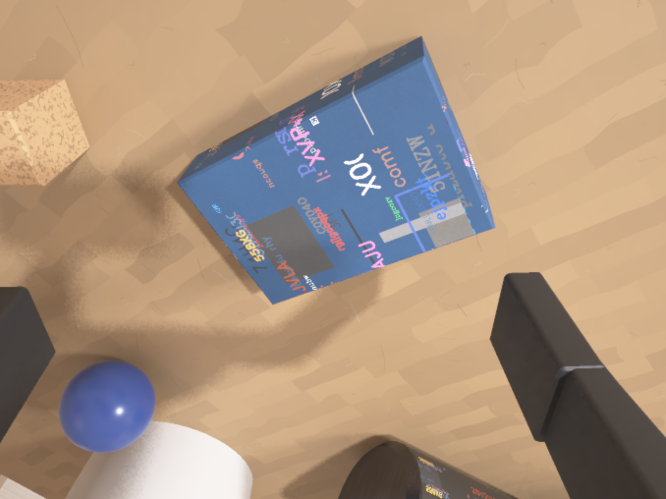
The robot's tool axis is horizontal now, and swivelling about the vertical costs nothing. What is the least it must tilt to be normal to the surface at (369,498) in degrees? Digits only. 0
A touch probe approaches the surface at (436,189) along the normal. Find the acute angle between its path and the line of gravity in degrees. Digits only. 0
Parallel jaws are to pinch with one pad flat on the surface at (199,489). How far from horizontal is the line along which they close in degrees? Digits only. 3
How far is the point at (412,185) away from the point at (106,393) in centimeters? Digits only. 15.4
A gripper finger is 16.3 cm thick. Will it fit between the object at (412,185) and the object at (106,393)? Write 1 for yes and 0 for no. 0
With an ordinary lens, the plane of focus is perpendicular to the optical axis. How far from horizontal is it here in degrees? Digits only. 37
